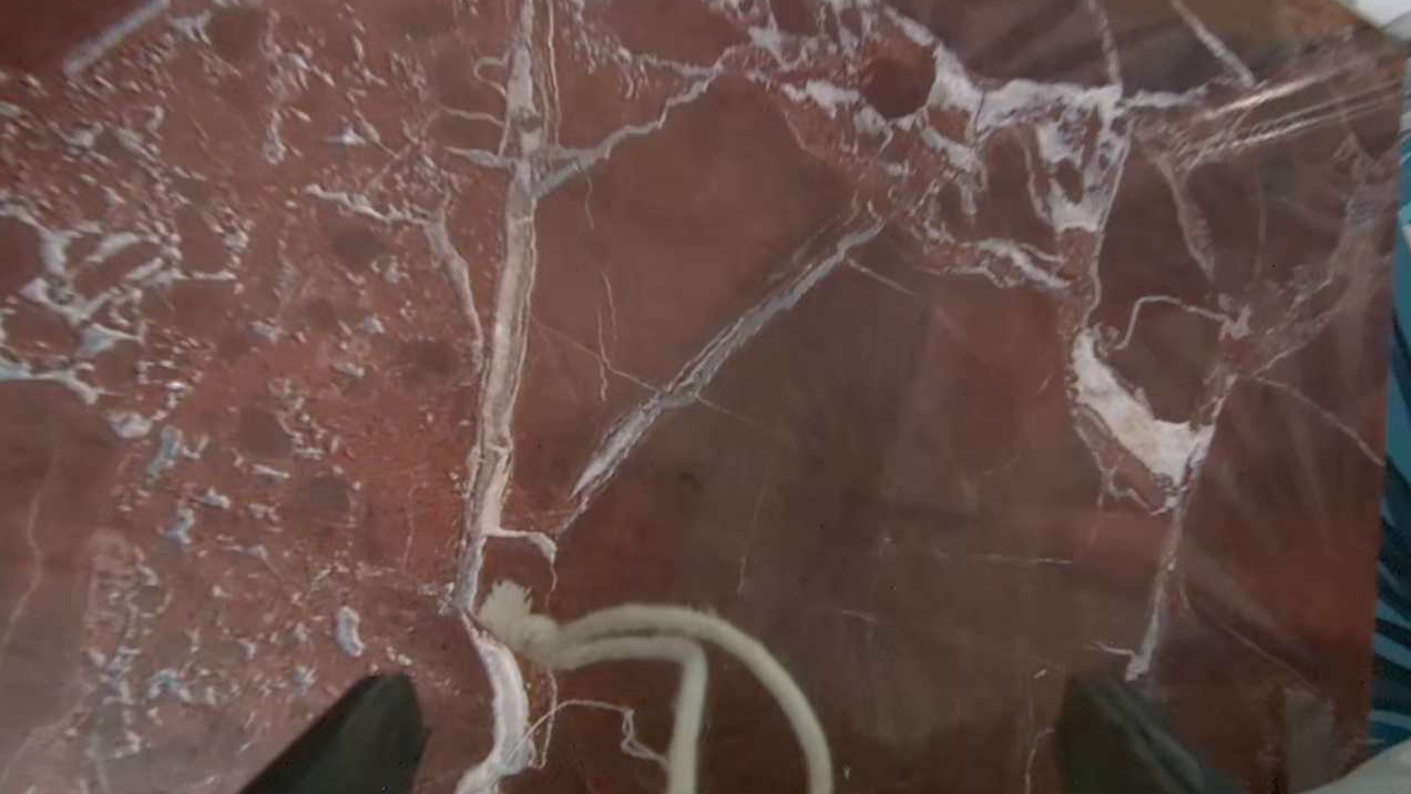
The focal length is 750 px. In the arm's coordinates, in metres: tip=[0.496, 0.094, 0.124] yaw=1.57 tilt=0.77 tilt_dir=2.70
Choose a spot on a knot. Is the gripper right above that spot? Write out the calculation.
Knot: pixel (514, 619)
Where the gripper would land: (589, 590)
Error right in the image ≈ -0.017 m
Error up in the image ≈ -0.005 m
Image right, in the arm's axes = (cos(yaw), sin(yaw)) = (cos(1.57), sin(1.57)) = (0.001, 1.000)
Image up, in the arm's axes = (-sin(yaw), cos(yaw)) = (-1.000, 0.001)
Move = error right × image right + error up × image up = -0.017 × (0.001, 1.000) + (-0.005) × (-1.000, 0.001) = (0.005, -0.017) m
New position = tip + move = (0.496, 0.094) + (0.005, -0.017) = (0.501, 0.077) m
Distance to move = √(0.005² + (-0.017)²) = 0.018 m
Lined up (within 0.02 m)? 0.018 < 0.02, so yes
